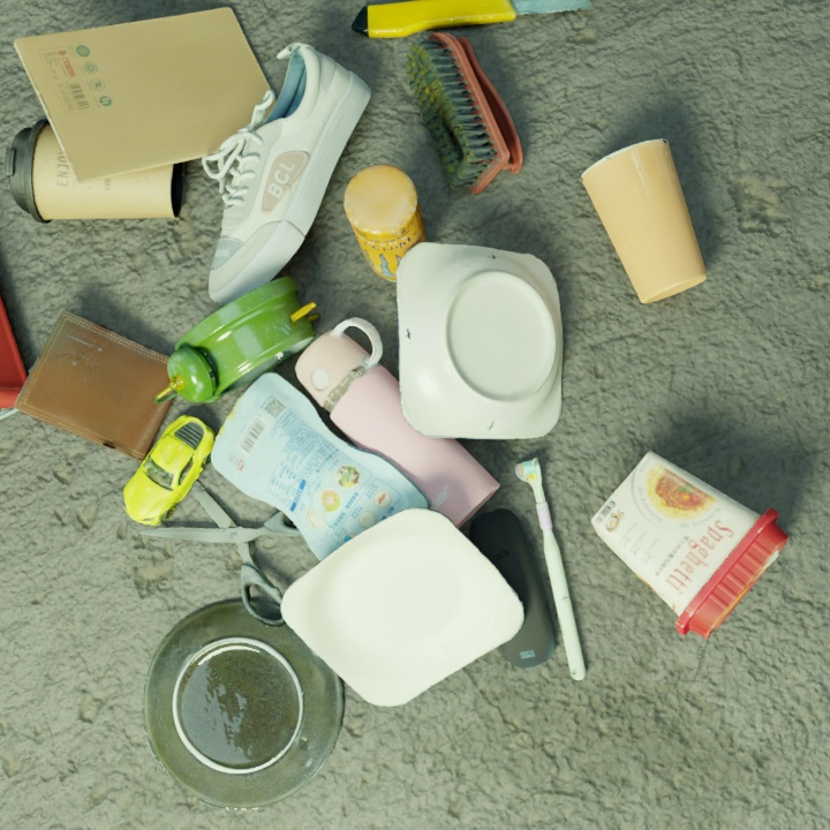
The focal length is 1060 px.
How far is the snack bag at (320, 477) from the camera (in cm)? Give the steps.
Edges: (264, 373), (421, 508)
Actual span across the line of sight ≈ 17.5 cm
Span in pixels = √((421 - 264)² + (508 - 373)²) = 207 px
Depth = focal length · actual span / span in pixels = 1060 · 17.5 / 207 = 89.6 cm
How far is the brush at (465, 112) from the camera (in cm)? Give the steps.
Edges: (427, 35), (490, 184)
Actual span across the line of sight ≈ 14.4 cm
Span in pixels = √((490 - 427)² + (184 - 35)²) = 162 px
Depth = focal length · actual span / span in pixels = 1060 · 14.4 / 162 = 94.2 cm
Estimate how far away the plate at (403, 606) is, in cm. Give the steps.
Edges: (330, 668), (483, 553)
Actual span across the line of sight ≈ 15.8 cm
Span in pixels = √((483 - 330)² + (668 - 553)²) = 191 px
Depth = focal length · actual span / span in pixels = 1060 · 15.8 / 191 = 87.7 cm
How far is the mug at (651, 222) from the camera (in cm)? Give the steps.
Edges: (621, 149), (669, 297)
Actual span across the line of sight ≈ 13.3 cm
Span in pixels = √((669 - 621)² + (297 - 149)²) = 156 px
Depth = focal length · actual span / span in pixels = 1060 · 13.3 / 156 = 90.4 cm
